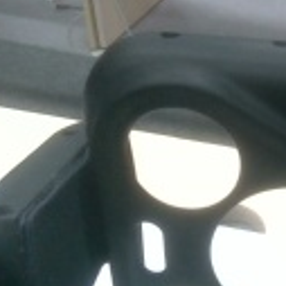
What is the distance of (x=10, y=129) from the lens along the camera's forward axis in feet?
1.453

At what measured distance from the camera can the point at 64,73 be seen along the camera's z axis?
5.796 ft

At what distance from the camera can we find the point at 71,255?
0.275ft

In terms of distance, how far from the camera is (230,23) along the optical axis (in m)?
1.979

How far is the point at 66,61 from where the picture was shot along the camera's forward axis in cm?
182.8

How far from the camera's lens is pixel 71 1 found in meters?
2.227

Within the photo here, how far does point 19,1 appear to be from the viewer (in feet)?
7.476
